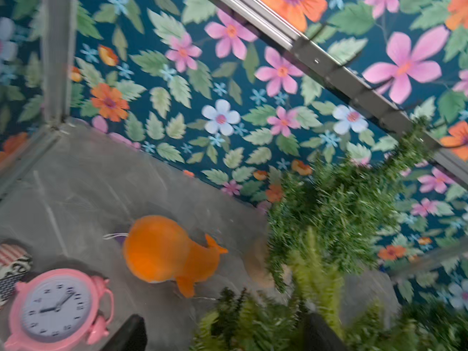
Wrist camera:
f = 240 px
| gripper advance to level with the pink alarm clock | 16.8 cm |
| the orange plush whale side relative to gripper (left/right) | Left |
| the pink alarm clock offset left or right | Left by 24.6 cm |
